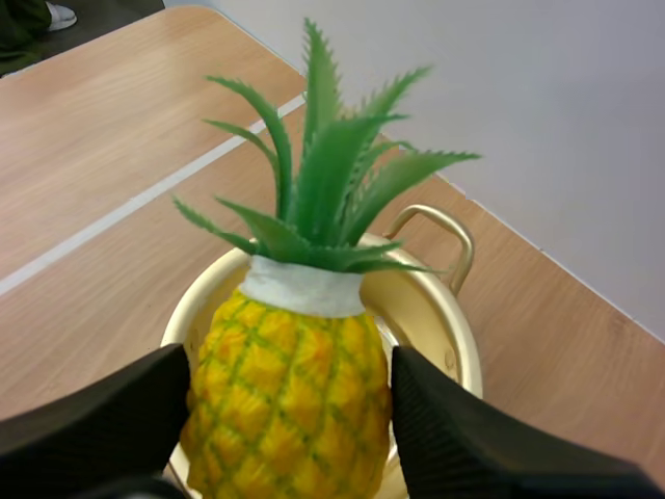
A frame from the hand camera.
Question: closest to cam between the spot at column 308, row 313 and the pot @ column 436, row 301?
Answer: The spot at column 308, row 313.

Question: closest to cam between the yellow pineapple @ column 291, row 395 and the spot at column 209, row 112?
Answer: The yellow pineapple @ column 291, row 395.

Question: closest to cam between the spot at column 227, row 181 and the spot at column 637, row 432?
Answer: The spot at column 637, row 432.

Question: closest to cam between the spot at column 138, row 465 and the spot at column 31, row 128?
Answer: The spot at column 138, row 465.

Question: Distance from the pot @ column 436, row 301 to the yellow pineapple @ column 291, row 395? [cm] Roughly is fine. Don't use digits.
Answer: Fifteen centimetres.

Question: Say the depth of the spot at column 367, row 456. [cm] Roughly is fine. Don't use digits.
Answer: Ten centimetres.

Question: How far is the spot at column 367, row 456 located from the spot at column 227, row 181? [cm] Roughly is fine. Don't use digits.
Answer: Twenty-nine centimetres.

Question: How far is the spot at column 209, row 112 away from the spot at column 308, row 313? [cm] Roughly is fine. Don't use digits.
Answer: Thirty-five centimetres.

